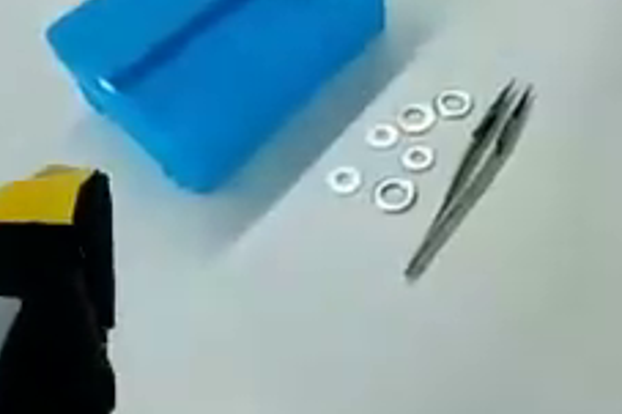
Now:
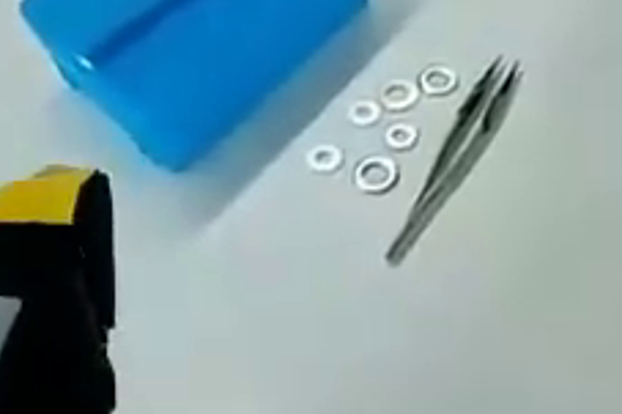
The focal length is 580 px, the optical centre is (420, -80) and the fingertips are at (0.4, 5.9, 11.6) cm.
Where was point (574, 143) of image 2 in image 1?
[587, 164]
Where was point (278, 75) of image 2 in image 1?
[298, 99]
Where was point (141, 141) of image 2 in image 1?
[165, 163]
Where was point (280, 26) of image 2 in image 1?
[301, 53]
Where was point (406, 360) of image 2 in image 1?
[423, 372]
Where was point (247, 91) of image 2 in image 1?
[269, 115]
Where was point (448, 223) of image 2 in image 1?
[464, 241]
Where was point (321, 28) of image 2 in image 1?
[340, 54]
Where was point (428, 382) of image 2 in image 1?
[444, 392]
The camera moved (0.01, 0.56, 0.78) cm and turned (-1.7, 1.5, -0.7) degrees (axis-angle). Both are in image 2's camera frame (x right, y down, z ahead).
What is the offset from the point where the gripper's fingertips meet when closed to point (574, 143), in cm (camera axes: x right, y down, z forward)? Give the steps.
In image 1: (587, 164)
Lens distortion: too large to triangulate
Estimated depth: about 24.1 cm
Right of the camera: about 6.9 cm
Down from the camera: about 10.0 cm
From the fingertips = (right, down, depth) - fingertips = (6.9, 10.0, 24.1) - (0.4, 5.9, 11.6) = (6.5, 4.1, 12.5) cm
Would the fingertips close on that exact spot? no
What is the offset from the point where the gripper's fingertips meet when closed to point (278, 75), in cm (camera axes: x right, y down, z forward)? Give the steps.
In image 1: (298, 99)
Lens distortion: small
Corrected for the turn = (298, 99) rotated by (1.7, -1.5, 0.7) degrees = (281, 80)
Disparity in y = 80 - 75 = 5 px, too small to triangulate
Estimated depth: about 27.2 cm
Right of the camera: about -7.0 cm
Down from the camera: about 7.6 cm
From the fingertips = (right, down, depth) - fingertips = (-7.0, 7.6, 27.2) - (0.4, 5.9, 11.6) = (-7.4, 1.7, 15.6) cm
Would the fingertips close on that exact spot? no
